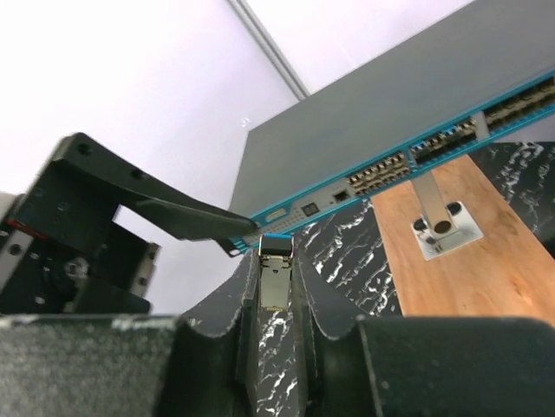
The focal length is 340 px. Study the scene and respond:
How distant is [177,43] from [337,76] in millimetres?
404

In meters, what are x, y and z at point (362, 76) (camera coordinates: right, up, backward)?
(0.123, 0.202, -0.506)

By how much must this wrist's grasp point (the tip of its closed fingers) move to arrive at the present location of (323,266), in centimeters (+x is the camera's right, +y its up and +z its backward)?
(9.7, -10.2, -61.8)

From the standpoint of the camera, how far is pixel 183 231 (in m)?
0.230

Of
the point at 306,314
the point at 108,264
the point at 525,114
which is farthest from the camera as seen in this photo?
the point at 525,114

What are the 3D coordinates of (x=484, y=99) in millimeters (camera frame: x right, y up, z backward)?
(180, 100, -298)

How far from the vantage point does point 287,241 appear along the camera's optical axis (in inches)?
5.45

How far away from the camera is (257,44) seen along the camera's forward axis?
2.979 feet

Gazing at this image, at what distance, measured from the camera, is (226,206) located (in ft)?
3.103

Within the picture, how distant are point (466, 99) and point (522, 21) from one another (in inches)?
5.61

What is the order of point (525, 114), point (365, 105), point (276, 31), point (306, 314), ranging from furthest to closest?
point (276, 31), point (365, 105), point (525, 114), point (306, 314)

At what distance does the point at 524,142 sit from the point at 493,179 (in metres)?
0.101

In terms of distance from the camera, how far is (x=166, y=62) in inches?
32.02

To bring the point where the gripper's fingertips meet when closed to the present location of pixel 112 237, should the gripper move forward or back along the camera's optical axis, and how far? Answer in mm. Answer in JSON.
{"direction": "forward", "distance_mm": 66}

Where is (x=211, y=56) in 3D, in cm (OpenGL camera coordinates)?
(-17.7, 39.6, -85.8)

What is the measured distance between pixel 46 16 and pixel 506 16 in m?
0.835

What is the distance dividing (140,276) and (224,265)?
0.753 meters

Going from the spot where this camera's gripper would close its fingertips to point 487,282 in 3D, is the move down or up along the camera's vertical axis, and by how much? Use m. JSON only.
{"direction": "down", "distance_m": 0.085}

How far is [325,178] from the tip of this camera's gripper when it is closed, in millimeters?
211

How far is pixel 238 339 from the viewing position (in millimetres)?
63

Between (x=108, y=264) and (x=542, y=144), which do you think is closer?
(x=108, y=264)

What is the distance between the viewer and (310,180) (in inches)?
14.22

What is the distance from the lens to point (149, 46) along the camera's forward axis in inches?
31.14

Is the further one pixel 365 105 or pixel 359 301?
pixel 359 301

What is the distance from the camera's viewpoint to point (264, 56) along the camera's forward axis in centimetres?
92.3

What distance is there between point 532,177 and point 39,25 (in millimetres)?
1003

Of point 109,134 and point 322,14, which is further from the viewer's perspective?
point 109,134
